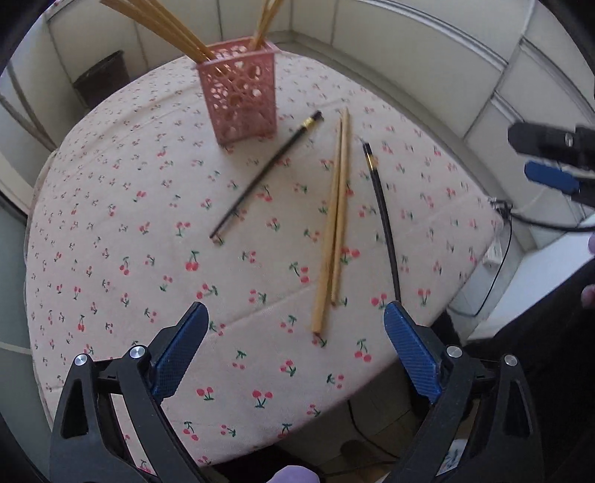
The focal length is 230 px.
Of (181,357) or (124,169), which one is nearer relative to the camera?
(181,357)

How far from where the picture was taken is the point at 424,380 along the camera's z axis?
6.2cm

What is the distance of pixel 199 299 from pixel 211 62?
0.20 meters

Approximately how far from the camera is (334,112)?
25.9cm

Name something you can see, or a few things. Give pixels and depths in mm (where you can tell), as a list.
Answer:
- cherry-print table [111, 223]: 185 mm
- pink perforated holder [237, 100]: 184 mm
- dark bin [100, 78]
- black chopstick [260, 174]: 210 mm

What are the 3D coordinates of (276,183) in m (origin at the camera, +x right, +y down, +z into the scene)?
(-0.020, -0.055, 0.209)

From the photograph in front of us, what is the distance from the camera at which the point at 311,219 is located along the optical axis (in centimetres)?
19.5

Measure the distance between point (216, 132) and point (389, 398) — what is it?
20.29 inches

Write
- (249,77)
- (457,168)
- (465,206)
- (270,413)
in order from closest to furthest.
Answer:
(270,413) → (249,77) → (465,206) → (457,168)

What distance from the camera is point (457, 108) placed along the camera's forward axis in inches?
19.06

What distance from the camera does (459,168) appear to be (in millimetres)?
235

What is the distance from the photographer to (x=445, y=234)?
7.66 inches

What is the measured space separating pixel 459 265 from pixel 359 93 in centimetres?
27.6

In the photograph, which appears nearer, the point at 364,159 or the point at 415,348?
the point at 415,348

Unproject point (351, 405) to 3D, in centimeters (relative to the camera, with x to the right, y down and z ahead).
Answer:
(10.2, 30.8, 34.4)

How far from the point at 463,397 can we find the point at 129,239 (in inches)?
10.13

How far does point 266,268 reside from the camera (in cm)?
17.6

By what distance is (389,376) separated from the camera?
14.41 inches
